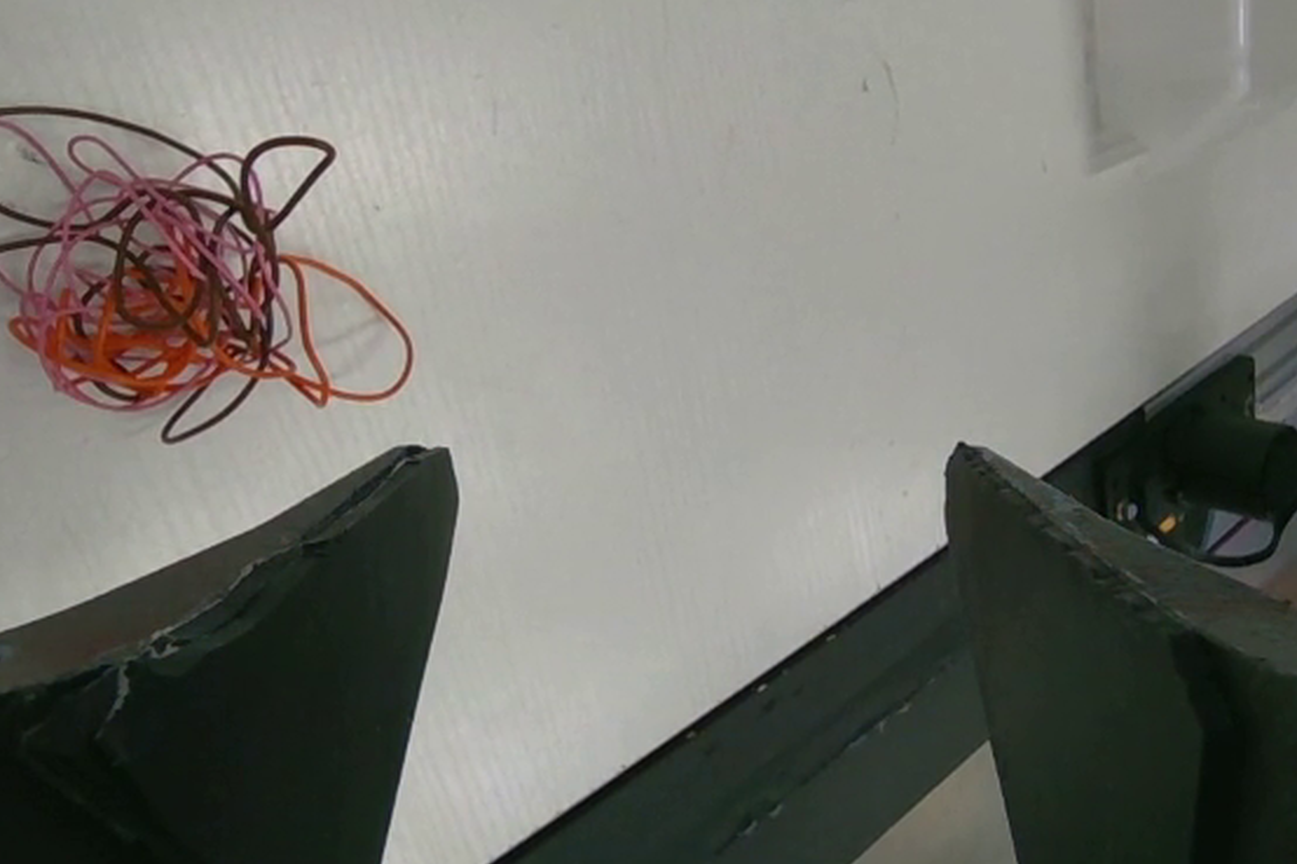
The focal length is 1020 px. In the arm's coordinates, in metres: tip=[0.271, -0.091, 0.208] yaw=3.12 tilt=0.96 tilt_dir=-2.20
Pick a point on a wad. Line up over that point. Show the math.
Wad: at (153, 293)
Where the gripper would land: (297, 340)
Gap right in the picture ~ -0.042 m
Gap up in the picture ~ 0.018 m
Picture right, in the arm's axes = (cos(yaw), sin(yaw)) = (cos(3.12), sin(3.12)) = (-1.000, 0.022)
Picture up, in the arm's axes = (-sin(yaw), cos(yaw)) = (-0.022, -1.000)
Move = gap right * picture right + gap up * picture up = -0.042 * (-1.000, 0.022) + 0.018 * (-0.022, -1.000) = (0.042, -0.019) m
Target = tip + move = (0.271, -0.091) + (0.042, -0.019) = (0.313, -0.110) m
Distance to move = sqrt(0.042**2 + (-0.019)**2) = 0.046 m
Lined up already (within 0.02 m)? 0.046 >= 0.02, so no
